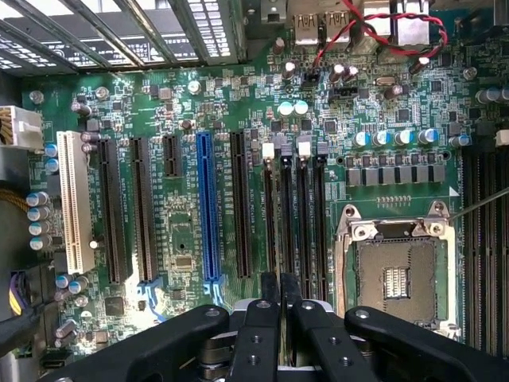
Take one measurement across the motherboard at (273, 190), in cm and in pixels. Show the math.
Physical span ~ 26.5 cm
Endpoints: (49, 200), (463, 183)
Span in the image = sqrt((463 - 49)**2 + (200 - 183)**2) = 414 px
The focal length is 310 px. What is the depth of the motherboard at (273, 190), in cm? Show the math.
Depth = focal length * physical span / span in the image = 310 * 26.5 / 414 = 19.8 cm
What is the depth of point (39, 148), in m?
0.195
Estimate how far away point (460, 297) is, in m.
0.200
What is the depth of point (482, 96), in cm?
18.9
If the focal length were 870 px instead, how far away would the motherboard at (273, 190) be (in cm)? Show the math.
Depth = focal length * physical span / span in the image = 870 * 26.5 / 414 = 55.7 cm
